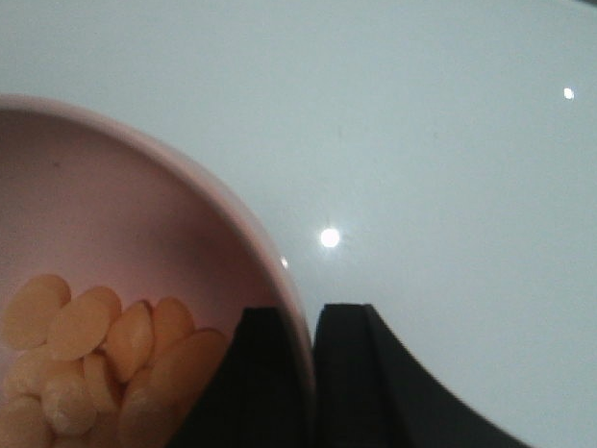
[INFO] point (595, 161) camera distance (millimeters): 420
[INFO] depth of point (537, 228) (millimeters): 386
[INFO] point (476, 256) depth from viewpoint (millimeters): 373
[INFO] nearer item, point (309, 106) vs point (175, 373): point (175, 373)
